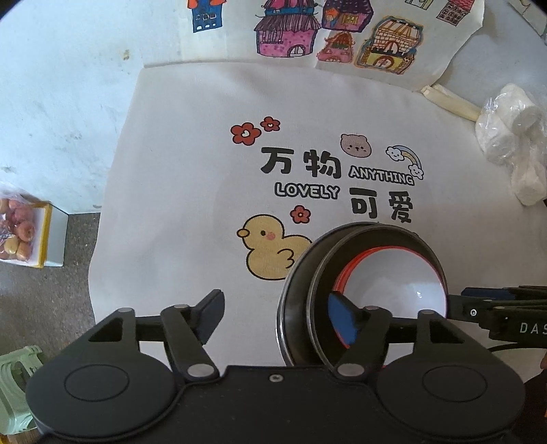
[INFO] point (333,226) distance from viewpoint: 25.2cm
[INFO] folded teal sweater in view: N
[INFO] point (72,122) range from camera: 34.9cm
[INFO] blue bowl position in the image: no blue bowl in this image
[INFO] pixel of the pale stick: (447,102)
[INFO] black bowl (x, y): (320,290)
